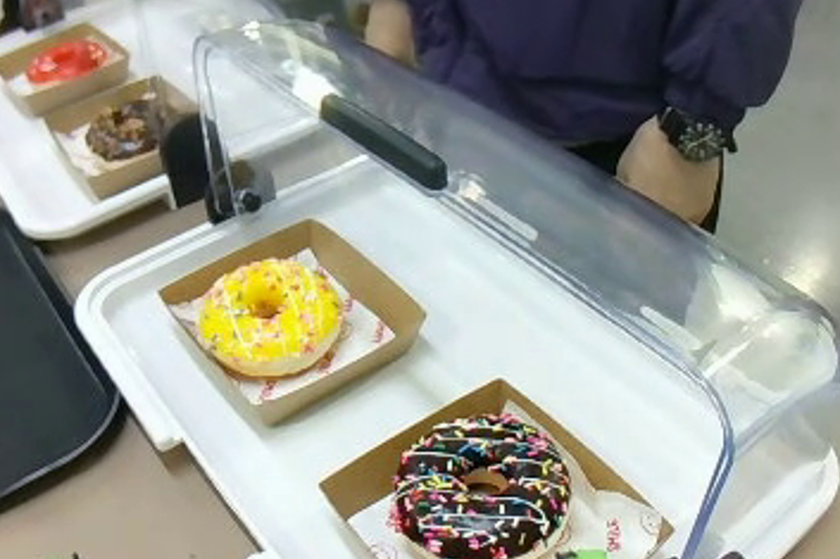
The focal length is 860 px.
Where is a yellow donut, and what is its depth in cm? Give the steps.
Pixel: (272, 315)
Edges: (198, 318), (341, 318)
Apparent size = 341 - 198 = 143 px
Real size: about 9.4 cm
Distance = focal length * real size / apparent size = 860 * 9.4 / 143 = 56.5 cm
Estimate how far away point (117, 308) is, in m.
0.60
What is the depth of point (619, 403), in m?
0.51
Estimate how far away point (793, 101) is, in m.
2.39
